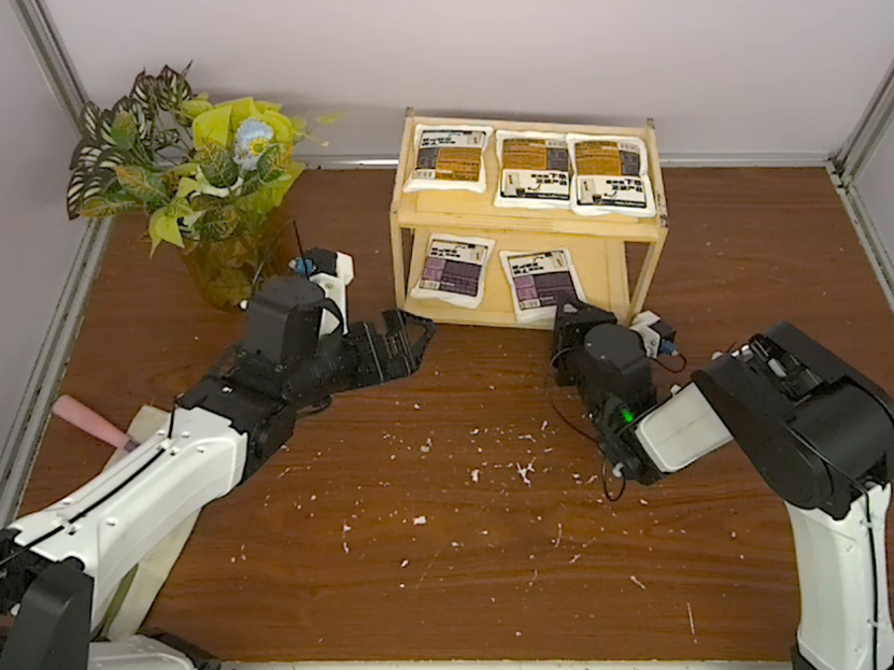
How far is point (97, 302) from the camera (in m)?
1.104
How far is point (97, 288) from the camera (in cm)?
113.4
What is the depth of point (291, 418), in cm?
66.8
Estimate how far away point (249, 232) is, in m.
1.048
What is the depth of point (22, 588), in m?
0.463
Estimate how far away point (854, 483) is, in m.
0.562
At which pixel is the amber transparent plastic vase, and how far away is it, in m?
(231, 255), 1.079 m
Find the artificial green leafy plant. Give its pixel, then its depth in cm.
(176, 158), 100.7 cm
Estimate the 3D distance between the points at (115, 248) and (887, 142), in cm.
118.1
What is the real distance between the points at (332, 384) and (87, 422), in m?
0.388
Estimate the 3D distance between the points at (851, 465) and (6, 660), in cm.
54.4
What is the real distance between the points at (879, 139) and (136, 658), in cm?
118.8
